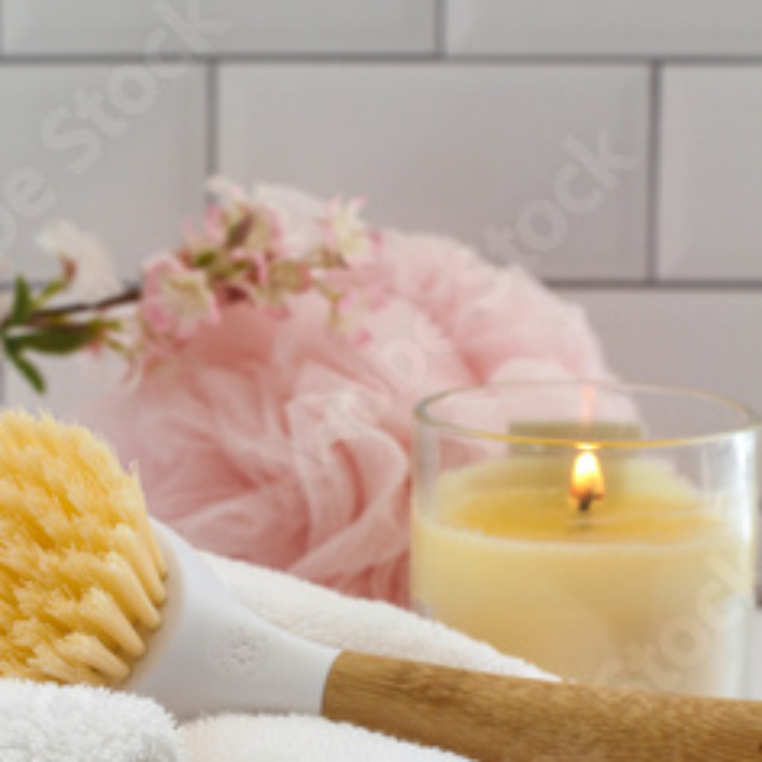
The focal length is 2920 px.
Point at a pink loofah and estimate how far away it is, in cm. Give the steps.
Pixel: (327, 408)
Opposite edges: (153, 498), (553, 298)
Span in pixels = sqrt((553 - 153)**2 + (498 - 298)**2) = 447 px
Physical span ~ 13.2 cm
Distance = focal length * physical span / span in pixels = 2920 * 13.2 / 447 = 86.2 cm
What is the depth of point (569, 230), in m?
0.935
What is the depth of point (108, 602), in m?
0.667
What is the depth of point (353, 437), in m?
0.837
